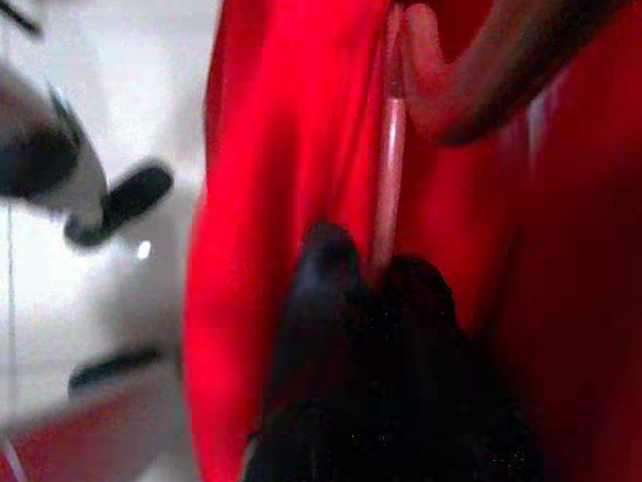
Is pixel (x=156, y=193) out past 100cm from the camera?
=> no
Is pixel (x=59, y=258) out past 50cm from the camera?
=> yes
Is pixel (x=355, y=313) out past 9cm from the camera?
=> no
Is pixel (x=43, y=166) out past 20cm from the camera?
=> yes
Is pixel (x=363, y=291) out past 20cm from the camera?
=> no
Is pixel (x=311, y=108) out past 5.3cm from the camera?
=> yes
